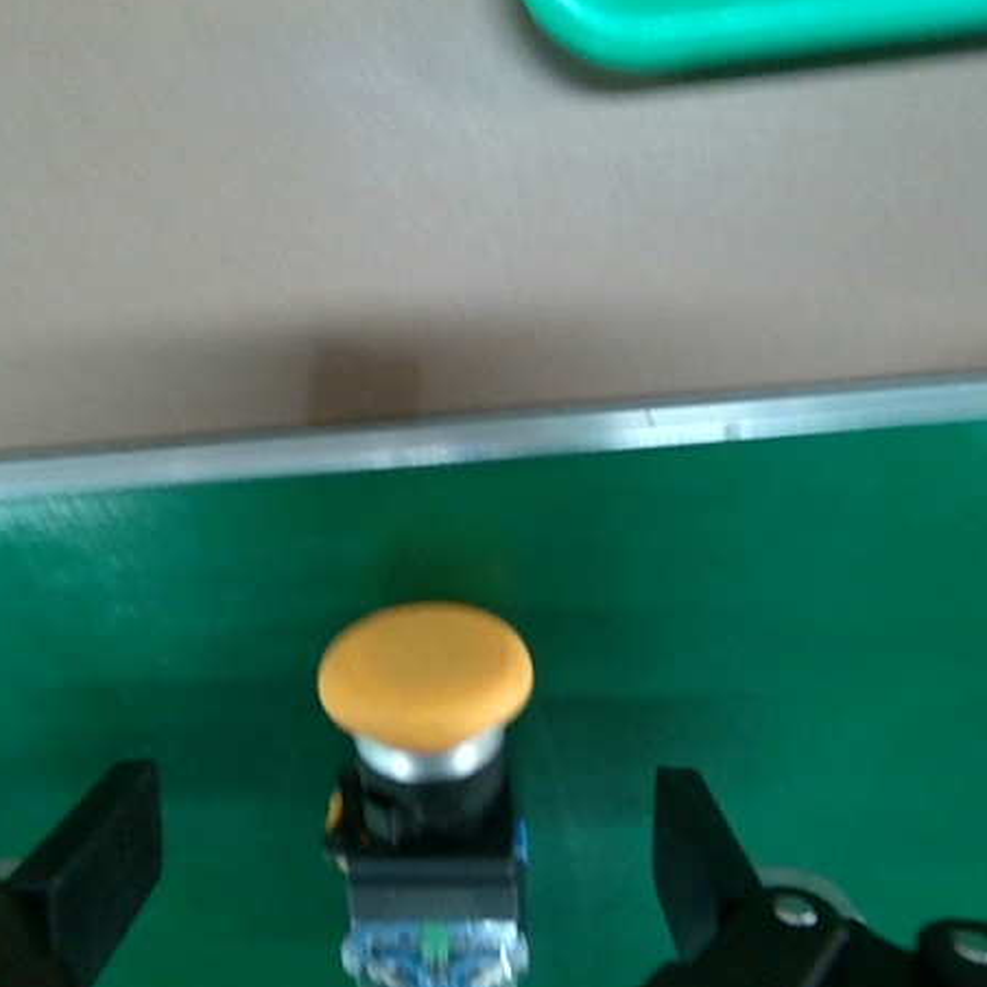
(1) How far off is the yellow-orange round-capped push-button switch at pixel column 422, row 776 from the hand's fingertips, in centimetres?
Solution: about 1.1 cm
